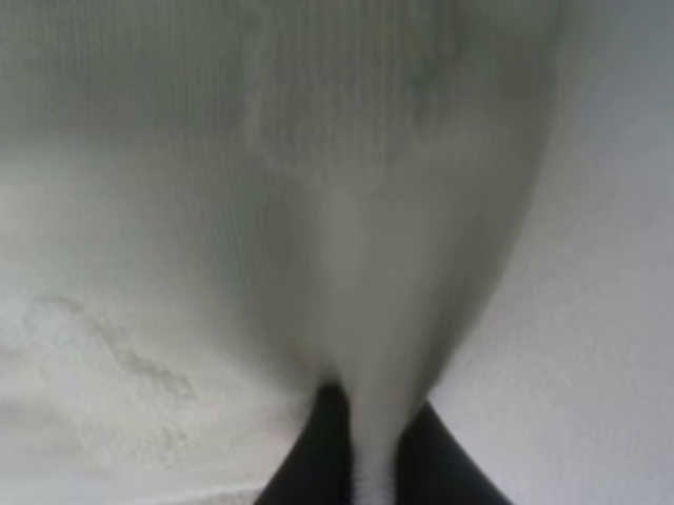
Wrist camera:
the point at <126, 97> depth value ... 98 millimeters
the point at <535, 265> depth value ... 112 millimeters
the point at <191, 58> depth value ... 96 millimeters
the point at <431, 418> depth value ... 104 millimeters
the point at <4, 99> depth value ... 98 millimeters
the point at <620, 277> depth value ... 111 millimeters
